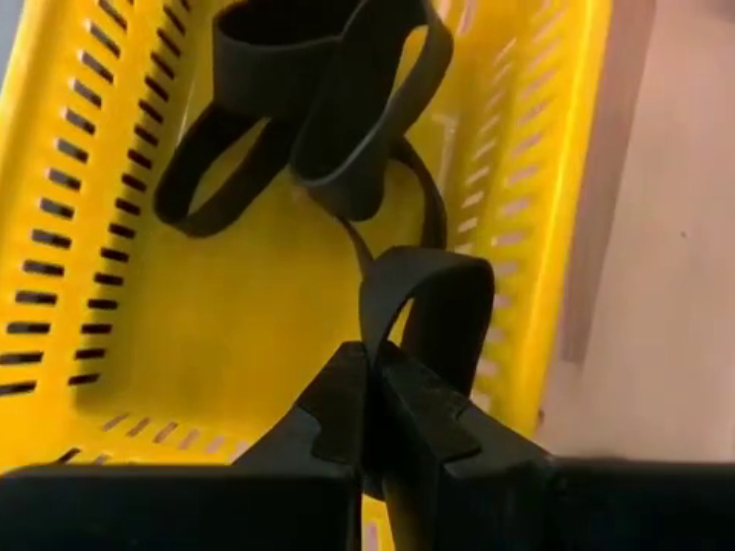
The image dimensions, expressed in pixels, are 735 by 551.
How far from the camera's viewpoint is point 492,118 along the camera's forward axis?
13.1 cm

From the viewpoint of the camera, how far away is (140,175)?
0.133 metres

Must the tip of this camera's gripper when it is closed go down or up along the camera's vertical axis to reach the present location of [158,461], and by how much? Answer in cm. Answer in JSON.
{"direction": "down", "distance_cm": 2.6}

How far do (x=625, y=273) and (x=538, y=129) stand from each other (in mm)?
66

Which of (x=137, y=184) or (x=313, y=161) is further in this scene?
(x=137, y=184)

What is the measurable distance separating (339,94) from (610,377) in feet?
0.356

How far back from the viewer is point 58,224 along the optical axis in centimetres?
10.8

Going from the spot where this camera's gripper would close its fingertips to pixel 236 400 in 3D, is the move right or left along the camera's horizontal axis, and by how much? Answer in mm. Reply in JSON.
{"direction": "left", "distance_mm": 38}

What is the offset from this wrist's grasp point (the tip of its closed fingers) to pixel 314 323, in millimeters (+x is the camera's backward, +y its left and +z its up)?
(-32, 16, 6)

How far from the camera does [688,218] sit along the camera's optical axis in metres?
0.151

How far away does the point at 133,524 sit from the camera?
34mm

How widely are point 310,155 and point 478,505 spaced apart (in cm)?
8.5

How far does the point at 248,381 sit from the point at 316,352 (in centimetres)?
2.1

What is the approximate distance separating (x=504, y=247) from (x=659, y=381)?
0.077 meters

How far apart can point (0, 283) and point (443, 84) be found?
124 mm

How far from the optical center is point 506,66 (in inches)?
5.18

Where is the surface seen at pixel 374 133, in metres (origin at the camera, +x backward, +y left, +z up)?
(-0.111, -0.001, 0.031)

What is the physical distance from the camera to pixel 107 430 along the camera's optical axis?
0.397 feet

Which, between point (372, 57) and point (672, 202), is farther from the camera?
point (672, 202)

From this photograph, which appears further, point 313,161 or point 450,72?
point 450,72

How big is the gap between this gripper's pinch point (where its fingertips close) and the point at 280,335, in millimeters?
41

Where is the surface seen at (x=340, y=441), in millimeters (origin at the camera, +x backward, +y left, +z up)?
(-63, 4, -21)

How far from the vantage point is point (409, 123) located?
12.0 cm

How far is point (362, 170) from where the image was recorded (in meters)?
0.112

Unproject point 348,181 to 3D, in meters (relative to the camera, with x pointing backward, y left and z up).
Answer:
(-0.112, 0.005, 0.021)
